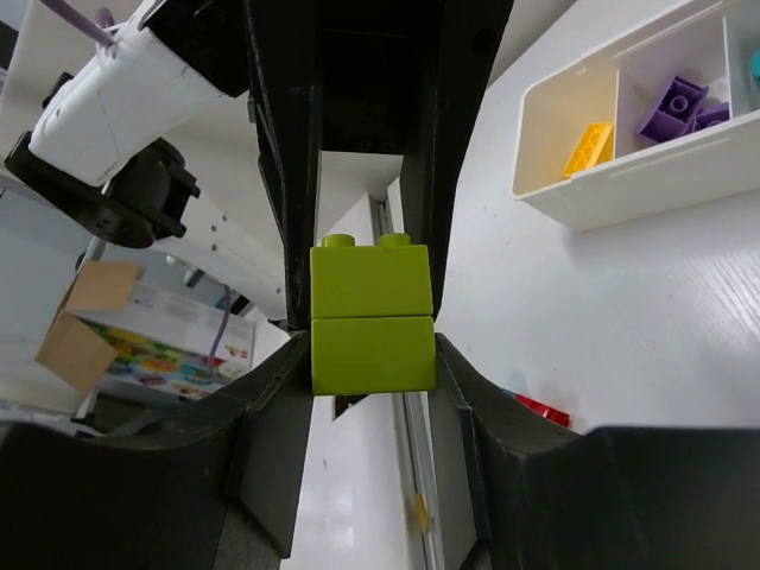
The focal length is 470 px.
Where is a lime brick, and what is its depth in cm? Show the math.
Position in the image: (386, 353)
Edges: (312, 358), (435, 353)
Span in pixels = sqrt((435 - 312)**2 + (358 - 353)**2) = 123 px
Actual span ~ 3.1 cm
Depth = focal length * actual span / span in pixels = 470 * 3.1 / 123 = 11.8 cm
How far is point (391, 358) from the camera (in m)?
0.117
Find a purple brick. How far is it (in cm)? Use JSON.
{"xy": [669, 119], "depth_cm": 40.0}
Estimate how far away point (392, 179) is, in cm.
84.4
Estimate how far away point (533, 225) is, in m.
0.533
